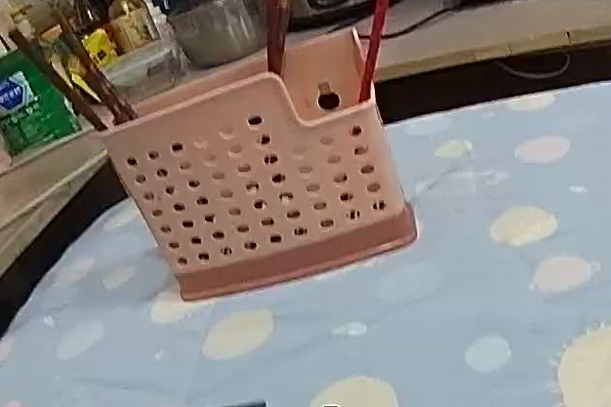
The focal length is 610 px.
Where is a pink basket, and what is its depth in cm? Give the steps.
Location: (254, 187)
Edge pixels: (222, 67), (292, 279)
Span in the image = sqrt((292 - 222)^2 + (279 - 67)^2) = 223 px
Actual span: about 16.1 cm
Depth = focal length * actual span / span in the image = 610 * 16.1 / 223 = 44.0 cm
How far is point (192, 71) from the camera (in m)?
1.017
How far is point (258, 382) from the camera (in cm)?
35.5
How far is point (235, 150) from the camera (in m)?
0.388
